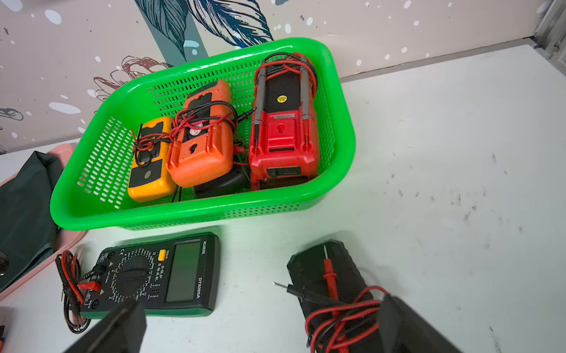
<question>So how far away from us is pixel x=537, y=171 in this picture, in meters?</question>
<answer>0.310 meters</answer>
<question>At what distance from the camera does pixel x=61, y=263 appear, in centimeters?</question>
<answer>30.5 centimeters</answer>
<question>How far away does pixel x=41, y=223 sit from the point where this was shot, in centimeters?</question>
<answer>37.4 centimeters</answer>
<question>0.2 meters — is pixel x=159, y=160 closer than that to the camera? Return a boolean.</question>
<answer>false</answer>
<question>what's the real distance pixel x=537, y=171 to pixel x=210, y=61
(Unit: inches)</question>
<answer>17.6 inches</answer>
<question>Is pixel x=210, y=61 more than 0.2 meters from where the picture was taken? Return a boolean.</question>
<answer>true</answer>
